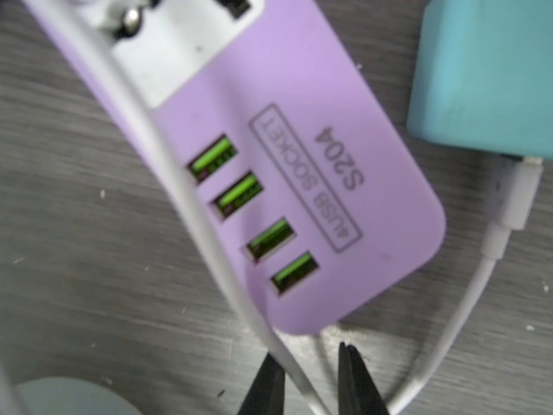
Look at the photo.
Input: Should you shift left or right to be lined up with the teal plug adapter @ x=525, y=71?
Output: Right.
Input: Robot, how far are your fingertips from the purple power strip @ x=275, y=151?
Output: Roughly 7 centimetres.
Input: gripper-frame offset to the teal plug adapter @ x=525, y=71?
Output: Right 4 centimetres / up 8 centimetres / forward 1 centimetre.
